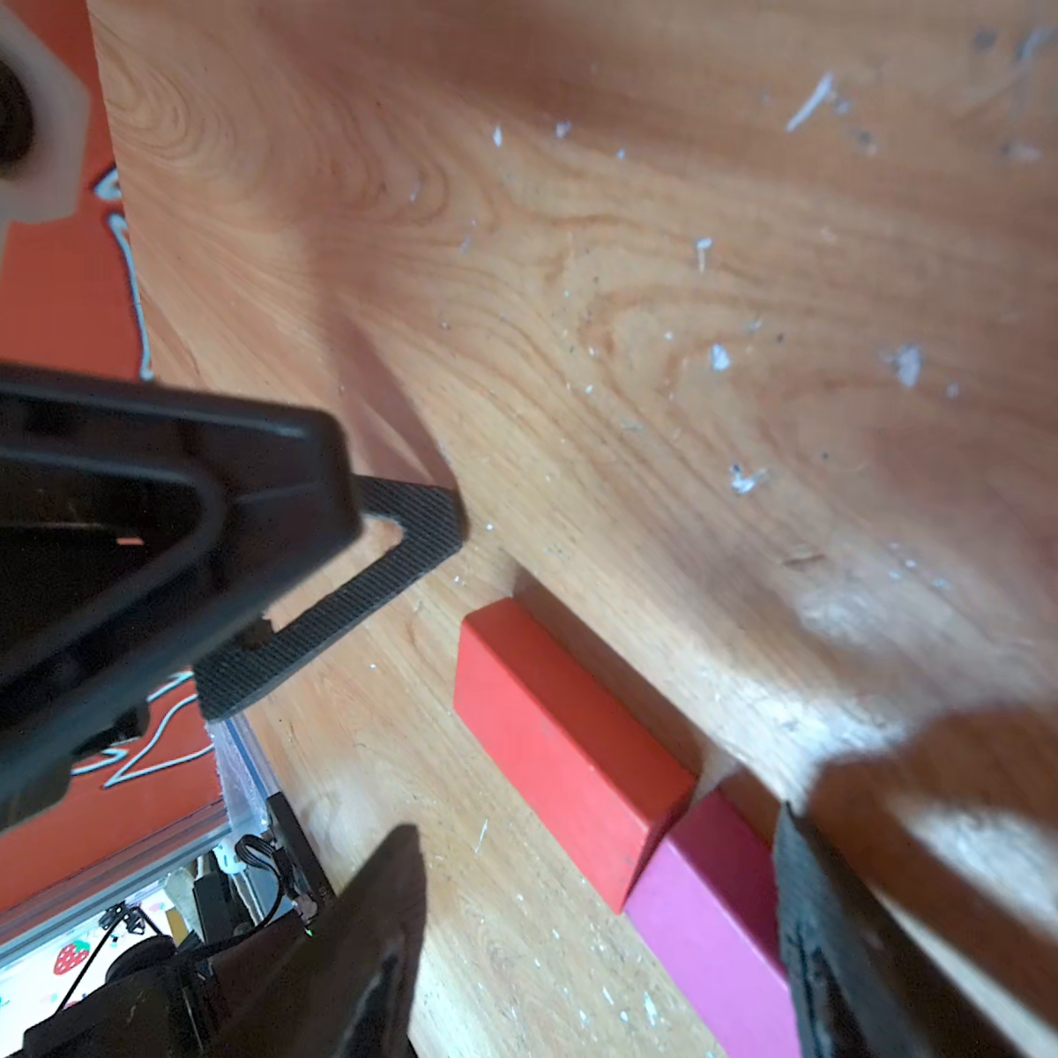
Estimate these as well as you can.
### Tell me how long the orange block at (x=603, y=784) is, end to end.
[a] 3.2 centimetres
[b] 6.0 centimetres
b

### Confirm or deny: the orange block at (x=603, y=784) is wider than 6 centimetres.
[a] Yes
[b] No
b

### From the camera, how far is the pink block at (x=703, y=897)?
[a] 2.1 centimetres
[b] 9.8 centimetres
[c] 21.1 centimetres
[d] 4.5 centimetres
b

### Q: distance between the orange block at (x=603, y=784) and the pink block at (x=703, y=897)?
2.4 centimetres

